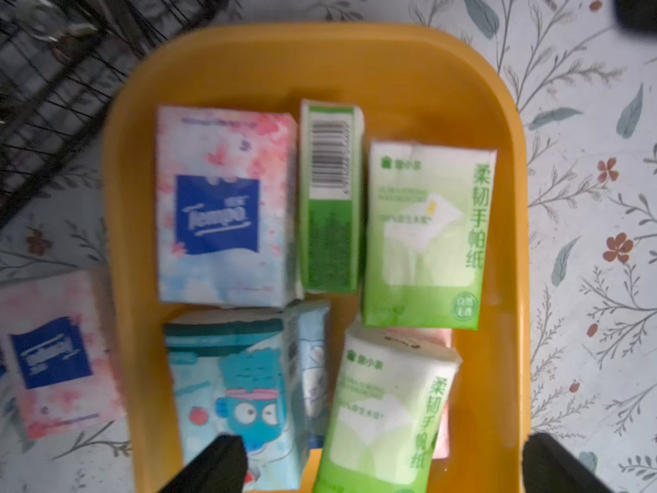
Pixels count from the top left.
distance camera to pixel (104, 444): 21.2 centimeters
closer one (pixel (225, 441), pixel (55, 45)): pixel (225, 441)
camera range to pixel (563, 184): 18.3 centimeters
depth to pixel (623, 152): 17.9 centimeters
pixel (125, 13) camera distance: 19.9 centimeters
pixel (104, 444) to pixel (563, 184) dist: 31.2 centimeters
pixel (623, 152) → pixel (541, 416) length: 16.3 centimeters
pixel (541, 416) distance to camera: 18.7 centimeters
